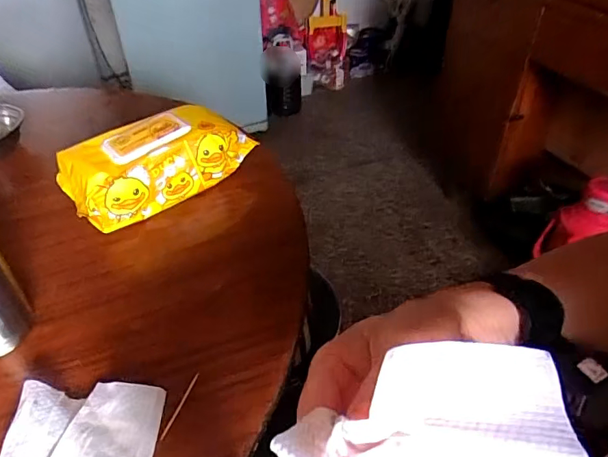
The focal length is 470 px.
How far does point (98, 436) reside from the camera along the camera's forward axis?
0.332m

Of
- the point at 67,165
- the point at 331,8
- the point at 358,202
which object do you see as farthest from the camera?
the point at 331,8

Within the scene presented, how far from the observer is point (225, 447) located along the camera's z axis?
332mm

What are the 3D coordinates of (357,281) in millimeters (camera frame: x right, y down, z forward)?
(156, 162, 1457)

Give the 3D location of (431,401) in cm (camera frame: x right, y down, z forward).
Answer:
(5.6, 7.7, 21.5)

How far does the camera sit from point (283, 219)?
21.02 inches

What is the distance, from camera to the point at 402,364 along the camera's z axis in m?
0.209

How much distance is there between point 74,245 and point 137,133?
0.477 ft

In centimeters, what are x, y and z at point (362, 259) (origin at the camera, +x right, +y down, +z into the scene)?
(18.2, 10.0, 153.2)

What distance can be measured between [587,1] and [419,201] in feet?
2.388

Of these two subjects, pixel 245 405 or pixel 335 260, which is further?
pixel 335 260

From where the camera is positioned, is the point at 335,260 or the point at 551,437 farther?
the point at 335,260

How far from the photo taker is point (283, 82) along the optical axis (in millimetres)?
2284

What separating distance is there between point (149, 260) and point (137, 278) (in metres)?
0.028

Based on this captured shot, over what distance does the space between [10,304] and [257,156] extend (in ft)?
1.064

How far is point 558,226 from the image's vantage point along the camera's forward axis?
1228 mm

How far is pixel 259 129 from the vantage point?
212.6 centimetres

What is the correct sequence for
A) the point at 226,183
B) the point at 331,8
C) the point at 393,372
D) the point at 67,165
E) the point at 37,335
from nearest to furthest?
the point at 393,372, the point at 37,335, the point at 67,165, the point at 226,183, the point at 331,8

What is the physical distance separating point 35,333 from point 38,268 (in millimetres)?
88

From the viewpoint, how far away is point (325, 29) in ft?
7.911

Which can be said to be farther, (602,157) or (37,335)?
(602,157)

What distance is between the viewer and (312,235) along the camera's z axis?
1.641 m

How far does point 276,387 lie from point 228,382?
0.039 meters
